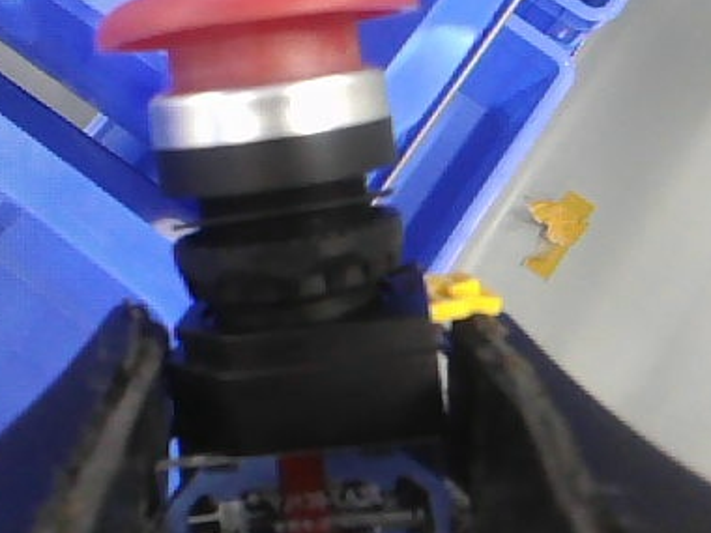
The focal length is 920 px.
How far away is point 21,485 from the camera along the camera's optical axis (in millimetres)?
77

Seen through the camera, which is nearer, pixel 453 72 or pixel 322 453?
pixel 322 453

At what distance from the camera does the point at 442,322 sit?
116 millimetres

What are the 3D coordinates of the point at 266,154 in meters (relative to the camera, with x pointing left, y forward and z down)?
(0.010, 0.101, -0.012)

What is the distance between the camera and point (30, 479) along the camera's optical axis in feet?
0.256

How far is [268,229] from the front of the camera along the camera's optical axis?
106mm

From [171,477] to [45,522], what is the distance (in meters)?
0.039

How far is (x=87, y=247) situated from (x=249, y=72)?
0.128 meters

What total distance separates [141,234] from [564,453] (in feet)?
0.495

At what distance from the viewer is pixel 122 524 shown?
9.4 centimetres

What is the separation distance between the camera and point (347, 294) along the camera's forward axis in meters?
0.108

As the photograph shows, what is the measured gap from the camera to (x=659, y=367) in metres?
1.053

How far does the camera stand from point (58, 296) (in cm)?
36.3

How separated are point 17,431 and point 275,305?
0.104 feet

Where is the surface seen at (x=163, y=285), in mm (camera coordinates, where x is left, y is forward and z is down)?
(45, 216, 4)

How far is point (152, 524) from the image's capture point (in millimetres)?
108

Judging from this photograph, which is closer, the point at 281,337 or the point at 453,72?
the point at 281,337

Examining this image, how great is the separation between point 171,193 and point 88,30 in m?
0.168

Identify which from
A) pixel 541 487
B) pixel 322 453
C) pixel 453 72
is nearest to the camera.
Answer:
pixel 541 487

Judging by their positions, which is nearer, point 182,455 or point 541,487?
point 541,487

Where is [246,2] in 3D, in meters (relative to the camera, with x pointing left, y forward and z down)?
(0.012, 0.094, -0.028)

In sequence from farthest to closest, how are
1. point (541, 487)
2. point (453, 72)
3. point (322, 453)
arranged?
point (453, 72) > point (322, 453) > point (541, 487)
